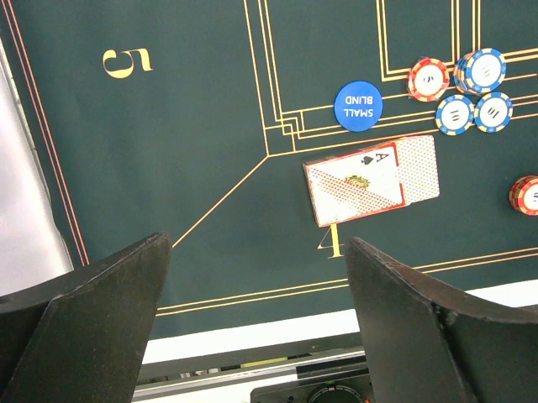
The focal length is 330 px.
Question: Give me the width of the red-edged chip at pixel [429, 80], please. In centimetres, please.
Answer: Approximately 4.1 cm

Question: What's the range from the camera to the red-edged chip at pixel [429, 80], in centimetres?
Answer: Approximately 31.9 cm

